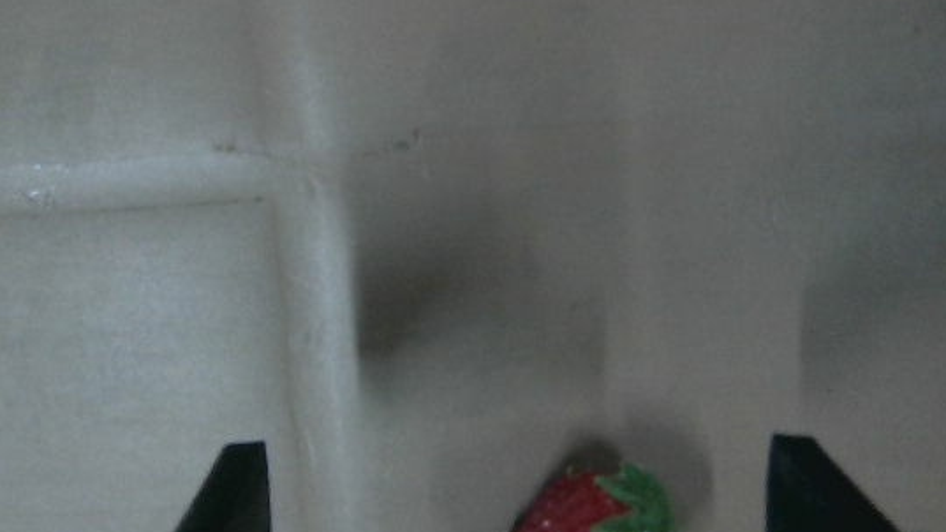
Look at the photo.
### For this image, determine the depth of the strawberry near (596, 529).
(A) 15 cm
(B) 7 cm
(C) 4 cm
(A)

### Left or right: where is the strawberry near (596, 529) relative to the jaws?
(A) left
(B) right
(B)

